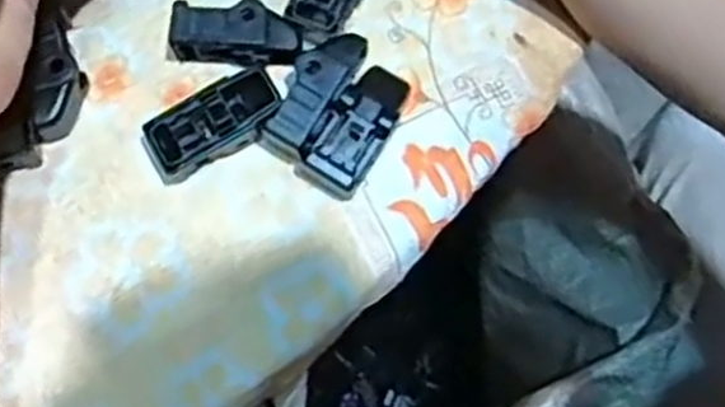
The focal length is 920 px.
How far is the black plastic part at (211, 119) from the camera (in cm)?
33.6
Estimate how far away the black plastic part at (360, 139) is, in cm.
33.4
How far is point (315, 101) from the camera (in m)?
0.325
